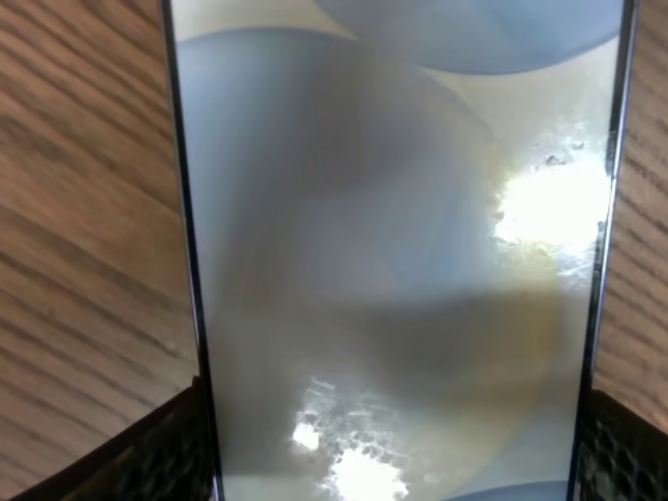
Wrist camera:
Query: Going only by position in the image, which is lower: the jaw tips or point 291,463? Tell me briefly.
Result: In the image, point 291,463 appears lower than the jaw tips.
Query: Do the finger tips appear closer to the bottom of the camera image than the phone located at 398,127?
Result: Yes.
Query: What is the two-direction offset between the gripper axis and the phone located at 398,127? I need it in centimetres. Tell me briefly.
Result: Go 0.1cm to the right and 5.8cm up.
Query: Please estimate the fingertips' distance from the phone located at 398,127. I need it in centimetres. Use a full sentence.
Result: The separation between the fingertips and the phone located at 398,127 measures 5.8cm.
